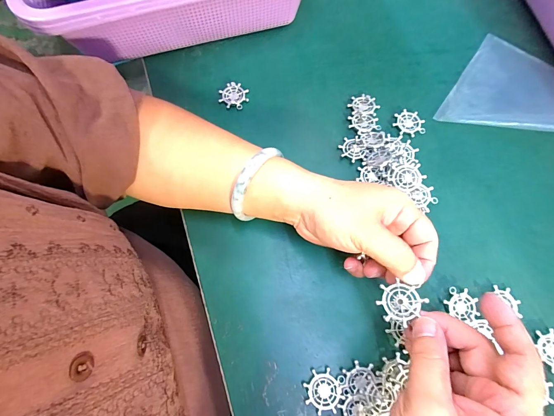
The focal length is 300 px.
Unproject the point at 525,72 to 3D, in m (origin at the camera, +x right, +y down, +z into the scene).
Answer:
(0.288, -0.157, 0.343)

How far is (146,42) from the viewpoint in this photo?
32.2cm

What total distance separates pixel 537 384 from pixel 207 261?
0.790ft

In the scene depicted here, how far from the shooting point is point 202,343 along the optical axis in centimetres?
30.1

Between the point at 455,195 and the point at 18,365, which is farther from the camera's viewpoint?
the point at 455,195

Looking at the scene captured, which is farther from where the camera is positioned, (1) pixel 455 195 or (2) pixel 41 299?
(1) pixel 455 195

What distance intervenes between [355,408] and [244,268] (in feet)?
0.478

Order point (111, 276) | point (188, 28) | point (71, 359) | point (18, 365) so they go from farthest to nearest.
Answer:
1. point (188, 28)
2. point (111, 276)
3. point (71, 359)
4. point (18, 365)

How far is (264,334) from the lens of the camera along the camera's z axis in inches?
10.22

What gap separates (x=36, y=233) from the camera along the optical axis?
0.548 ft

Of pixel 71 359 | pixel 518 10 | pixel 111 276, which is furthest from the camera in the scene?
pixel 518 10

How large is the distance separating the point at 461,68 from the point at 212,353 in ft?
1.411

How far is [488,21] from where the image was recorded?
0.378m

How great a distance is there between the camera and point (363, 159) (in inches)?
12.12

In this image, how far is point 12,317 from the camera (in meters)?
0.140

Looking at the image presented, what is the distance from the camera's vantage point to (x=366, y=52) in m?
0.366

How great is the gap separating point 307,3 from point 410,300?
38.0 cm

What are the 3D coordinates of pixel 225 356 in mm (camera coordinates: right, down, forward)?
(-45, 128, 256)

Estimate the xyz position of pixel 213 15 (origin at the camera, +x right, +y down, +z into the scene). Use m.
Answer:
(-0.066, -0.201, 0.310)

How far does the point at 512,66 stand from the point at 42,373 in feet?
1.650

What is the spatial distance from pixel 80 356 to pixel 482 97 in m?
0.431

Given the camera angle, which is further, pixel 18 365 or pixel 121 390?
pixel 121 390

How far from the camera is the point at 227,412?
11.37 inches
